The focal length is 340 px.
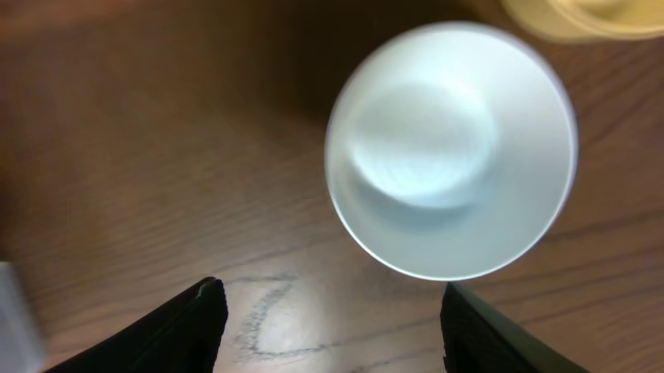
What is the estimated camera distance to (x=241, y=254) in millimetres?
203

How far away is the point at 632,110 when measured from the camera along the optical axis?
20.3 cm

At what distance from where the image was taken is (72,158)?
0.193 metres

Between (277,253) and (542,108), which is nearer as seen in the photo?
(542,108)

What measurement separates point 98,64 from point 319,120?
0.421 ft

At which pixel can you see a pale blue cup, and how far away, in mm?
(450,150), 198 mm

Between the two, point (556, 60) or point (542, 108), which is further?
point (556, 60)

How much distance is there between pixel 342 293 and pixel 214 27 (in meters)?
0.174

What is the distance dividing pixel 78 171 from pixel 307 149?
13.4 cm

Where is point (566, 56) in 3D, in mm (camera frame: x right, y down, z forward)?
(141, -76, 198)

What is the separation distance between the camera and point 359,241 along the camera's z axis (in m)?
0.181

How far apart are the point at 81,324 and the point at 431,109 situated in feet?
0.810

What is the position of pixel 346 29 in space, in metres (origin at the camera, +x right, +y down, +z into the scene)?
(0.010, -0.089, 0.191)

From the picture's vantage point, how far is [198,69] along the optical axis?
191 mm

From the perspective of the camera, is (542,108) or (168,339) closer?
(168,339)

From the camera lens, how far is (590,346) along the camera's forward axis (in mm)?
219

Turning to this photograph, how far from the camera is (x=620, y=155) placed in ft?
0.676

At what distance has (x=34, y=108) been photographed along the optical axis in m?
0.189
